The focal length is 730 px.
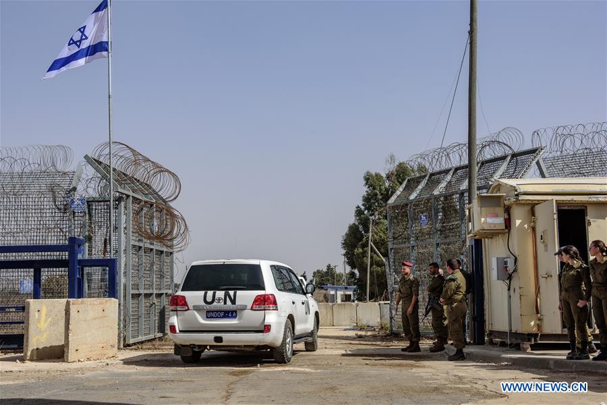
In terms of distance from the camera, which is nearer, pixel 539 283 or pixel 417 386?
pixel 417 386

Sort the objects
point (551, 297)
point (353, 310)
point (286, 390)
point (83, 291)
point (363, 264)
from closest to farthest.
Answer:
1. point (286, 390)
2. point (551, 297)
3. point (83, 291)
4. point (353, 310)
5. point (363, 264)

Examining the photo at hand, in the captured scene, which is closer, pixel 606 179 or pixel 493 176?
pixel 606 179

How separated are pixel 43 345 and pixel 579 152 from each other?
1203cm

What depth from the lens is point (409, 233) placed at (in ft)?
61.5

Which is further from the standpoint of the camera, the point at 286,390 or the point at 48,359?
the point at 48,359

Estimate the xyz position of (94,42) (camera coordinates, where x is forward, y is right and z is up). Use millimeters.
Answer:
(16594, -4753, 3636)

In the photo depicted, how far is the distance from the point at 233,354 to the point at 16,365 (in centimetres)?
411

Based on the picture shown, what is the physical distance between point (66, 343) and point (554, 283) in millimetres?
8402

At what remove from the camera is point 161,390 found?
9.04 metres

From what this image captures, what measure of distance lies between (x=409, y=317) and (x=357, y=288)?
141ft

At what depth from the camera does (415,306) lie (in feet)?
47.5

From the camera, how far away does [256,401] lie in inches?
314

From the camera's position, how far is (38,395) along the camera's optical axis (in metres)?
8.78

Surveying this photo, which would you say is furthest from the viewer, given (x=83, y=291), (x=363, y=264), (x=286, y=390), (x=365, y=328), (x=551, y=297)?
(x=363, y=264)

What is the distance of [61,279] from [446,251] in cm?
873

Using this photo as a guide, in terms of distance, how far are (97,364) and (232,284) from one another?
2.76 m

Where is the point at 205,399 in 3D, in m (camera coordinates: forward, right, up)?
(8.18, -1.10, -2.21)

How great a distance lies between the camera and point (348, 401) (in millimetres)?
7957

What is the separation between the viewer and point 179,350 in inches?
485

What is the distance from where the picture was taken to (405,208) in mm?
19203

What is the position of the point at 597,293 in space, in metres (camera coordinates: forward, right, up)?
(10.37, 4.17, -1.30)

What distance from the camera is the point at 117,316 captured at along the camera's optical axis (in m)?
13.9
